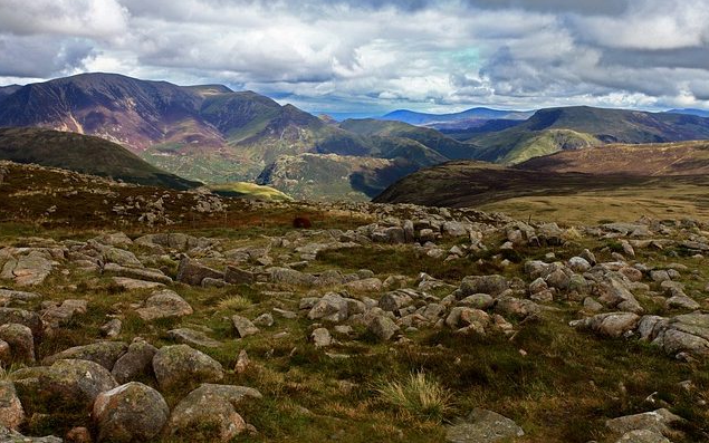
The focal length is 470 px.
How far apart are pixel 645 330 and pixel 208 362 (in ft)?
45.8

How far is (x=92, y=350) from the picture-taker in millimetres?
12276

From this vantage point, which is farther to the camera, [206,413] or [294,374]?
[294,374]

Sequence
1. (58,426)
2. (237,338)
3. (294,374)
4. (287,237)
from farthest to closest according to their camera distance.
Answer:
(287,237) → (237,338) → (294,374) → (58,426)

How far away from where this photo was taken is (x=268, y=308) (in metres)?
20.1

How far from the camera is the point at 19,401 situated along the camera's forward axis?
28.6 feet

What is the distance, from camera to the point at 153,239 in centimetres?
4142

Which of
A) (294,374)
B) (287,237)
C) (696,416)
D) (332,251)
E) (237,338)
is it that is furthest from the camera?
(287,237)

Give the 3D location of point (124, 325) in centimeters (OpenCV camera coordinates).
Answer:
(-772, 349, 1581)

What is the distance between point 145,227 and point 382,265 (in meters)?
37.2

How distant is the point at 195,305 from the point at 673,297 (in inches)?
786

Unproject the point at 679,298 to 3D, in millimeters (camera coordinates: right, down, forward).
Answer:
(13172, 3127, 19129)

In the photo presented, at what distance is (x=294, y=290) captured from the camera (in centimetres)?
2437

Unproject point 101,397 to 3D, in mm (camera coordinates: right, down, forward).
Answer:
(-4983, 3470, 9263)

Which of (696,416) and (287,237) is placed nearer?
(696,416)

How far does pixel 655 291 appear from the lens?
21693 millimetres

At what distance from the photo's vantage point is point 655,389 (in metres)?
12.1

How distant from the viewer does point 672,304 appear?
61.2ft

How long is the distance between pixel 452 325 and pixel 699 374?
286 inches

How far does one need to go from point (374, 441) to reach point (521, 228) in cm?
3115

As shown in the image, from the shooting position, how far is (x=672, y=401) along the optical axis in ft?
37.2

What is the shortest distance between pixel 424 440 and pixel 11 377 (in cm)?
856

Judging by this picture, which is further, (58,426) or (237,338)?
(237,338)
